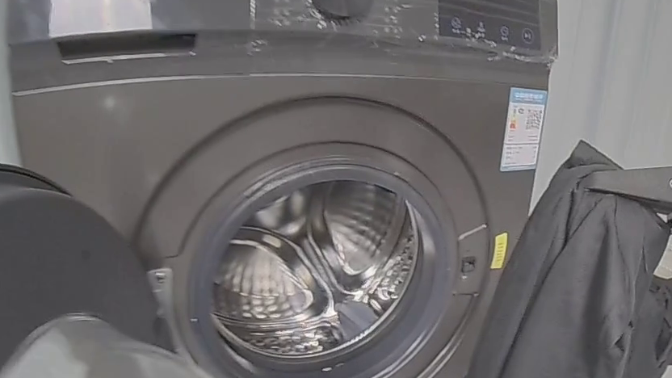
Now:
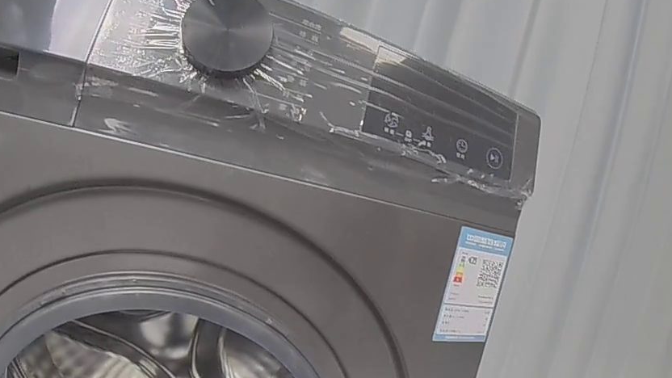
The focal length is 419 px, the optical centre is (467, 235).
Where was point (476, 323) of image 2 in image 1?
[528, 155]
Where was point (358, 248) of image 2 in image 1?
[445, 114]
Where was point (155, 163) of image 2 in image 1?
[309, 84]
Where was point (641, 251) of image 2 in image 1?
[655, 88]
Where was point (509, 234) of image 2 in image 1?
[543, 88]
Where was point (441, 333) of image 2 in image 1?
[505, 166]
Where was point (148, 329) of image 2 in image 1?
[264, 216]
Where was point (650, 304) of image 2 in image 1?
[667, 136]
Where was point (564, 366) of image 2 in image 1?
hidden
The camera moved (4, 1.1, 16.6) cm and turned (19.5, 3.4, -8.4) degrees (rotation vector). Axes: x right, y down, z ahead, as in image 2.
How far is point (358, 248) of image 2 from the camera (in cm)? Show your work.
In image 1: (445, 114)
Lens distortion: small
With the camera's turn undone = (445, 114) rotated by (-19.5, -3.4, 8.4) degrees = (428, 256)
Disparity in x = 428 - 358 = 70 px
Pixels from centre = 428 - 467 = -39 px
Depth = (focal length * move right - pixels from centre * move ahead) / disparity = (419 * 4 - (-39) * 16.6) / 70 = (1676 - (-647.4)) / 70 = 2323.4 / 70 = 33.2 cm
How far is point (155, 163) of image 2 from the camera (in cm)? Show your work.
In image 1: (309, 84)
Lens distortion: too large to triangulate
Estimated depth ~ 23.2 cm
